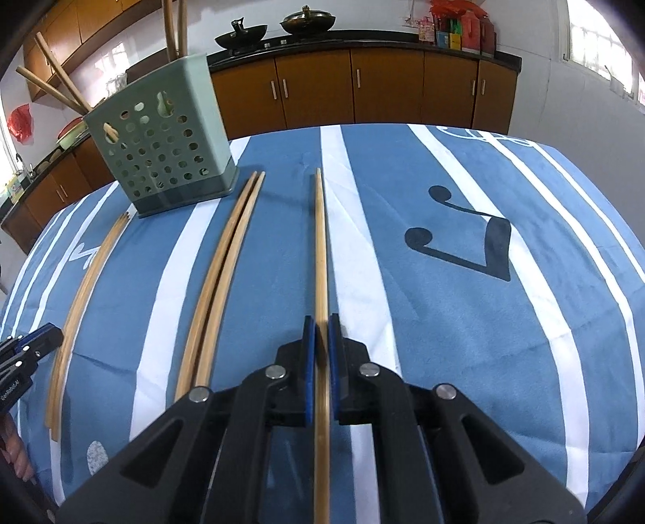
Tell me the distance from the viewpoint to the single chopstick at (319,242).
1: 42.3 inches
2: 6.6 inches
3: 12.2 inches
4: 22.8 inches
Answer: 2
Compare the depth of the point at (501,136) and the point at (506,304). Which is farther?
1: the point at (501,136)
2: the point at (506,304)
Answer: 1
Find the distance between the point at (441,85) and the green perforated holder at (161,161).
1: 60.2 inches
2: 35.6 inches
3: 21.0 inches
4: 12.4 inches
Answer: 1
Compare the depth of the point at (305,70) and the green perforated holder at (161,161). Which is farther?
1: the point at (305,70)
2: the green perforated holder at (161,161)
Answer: 1
